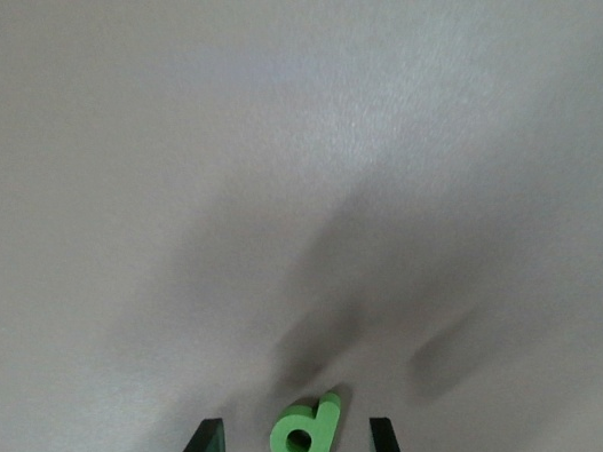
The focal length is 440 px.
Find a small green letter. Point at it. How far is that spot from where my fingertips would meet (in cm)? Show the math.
Where the fingertips would meet: pixel (295, 437), depth ≈ 16.4 cm
Small green letter: pixel (301, 439), depth ≈ 18.5 cm
Forward = object depth − fingertip depth = 18.5 − 16.4 = 2.1 cm
Right of the fingertips ≈ 0.1 cm
Down from the fingertips ≈ 0.9 cm
Straight-line distance = √(forward² + right² + down²) = √(2.1² + 0.1² + 0.9²) = 2.3 cm
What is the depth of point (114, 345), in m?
0.18
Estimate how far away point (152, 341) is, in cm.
18.3
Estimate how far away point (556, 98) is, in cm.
15.3
